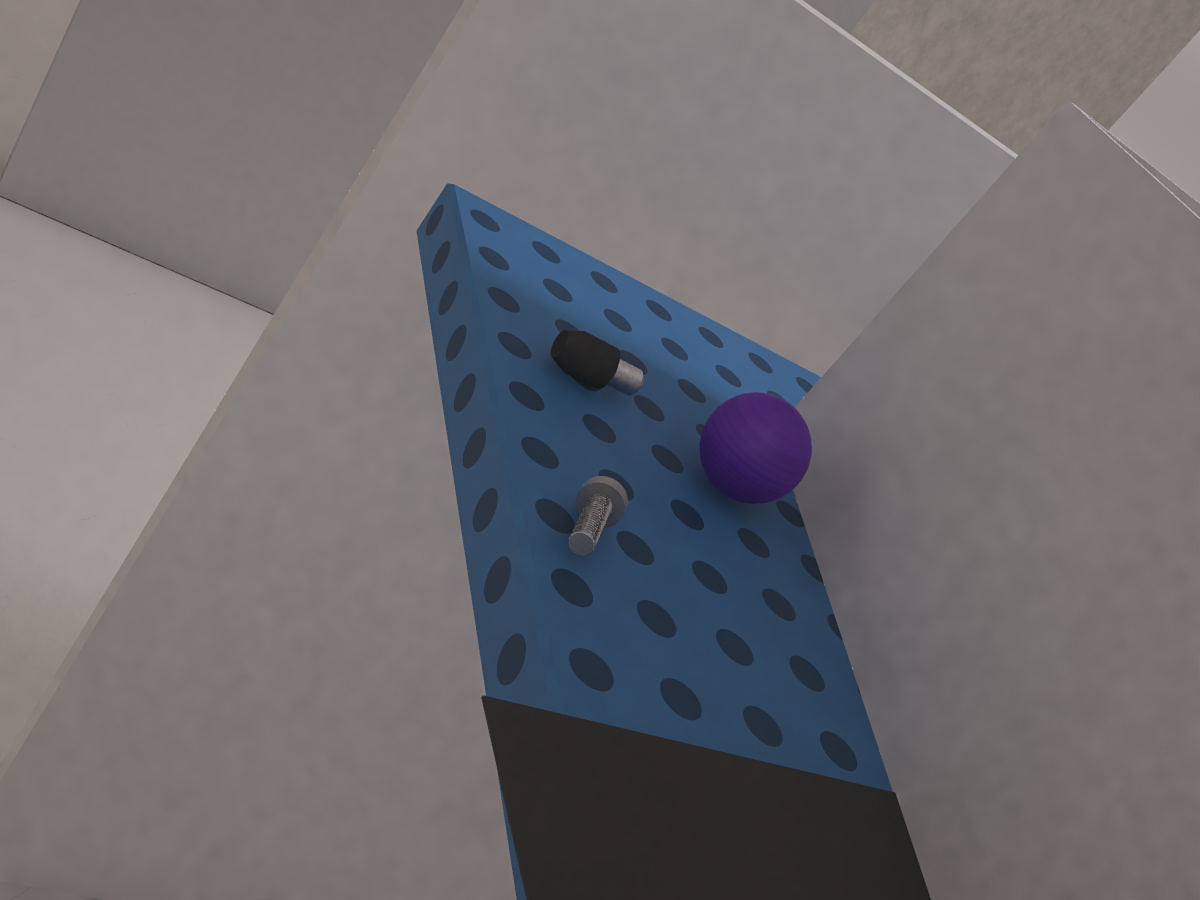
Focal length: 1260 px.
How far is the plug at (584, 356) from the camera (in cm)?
46.8
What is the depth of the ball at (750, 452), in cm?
43.9
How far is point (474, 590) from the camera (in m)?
0.367
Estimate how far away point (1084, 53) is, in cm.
471.5
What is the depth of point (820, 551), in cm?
46.1
